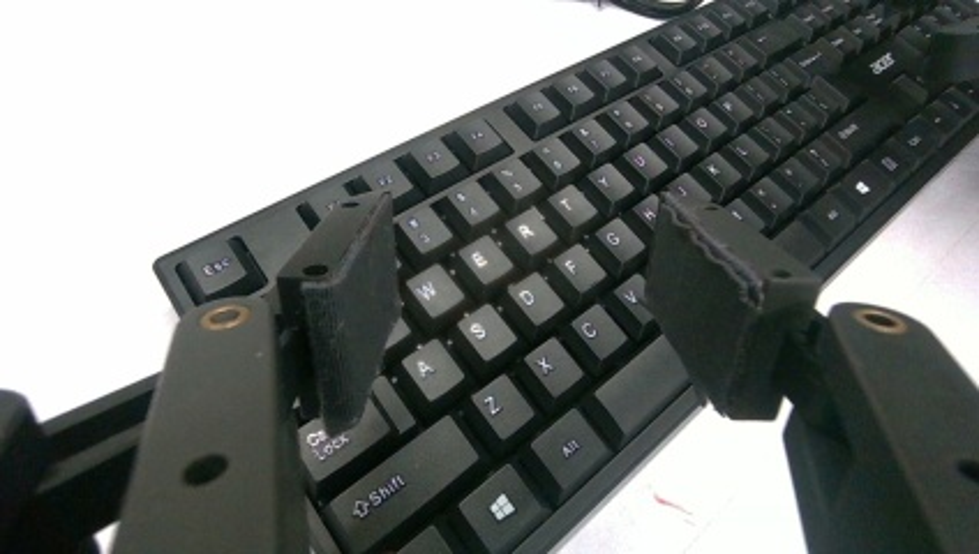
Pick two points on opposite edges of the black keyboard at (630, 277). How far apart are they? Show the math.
True size ≈ 13.2 cm
Opposite edges: (538, 83), (693, 411)
Size in the image = √((693 - 538)² + (411 - 83)²) = 363 px
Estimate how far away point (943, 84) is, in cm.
24.4
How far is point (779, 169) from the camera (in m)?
0.20
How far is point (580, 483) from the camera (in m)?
0.13
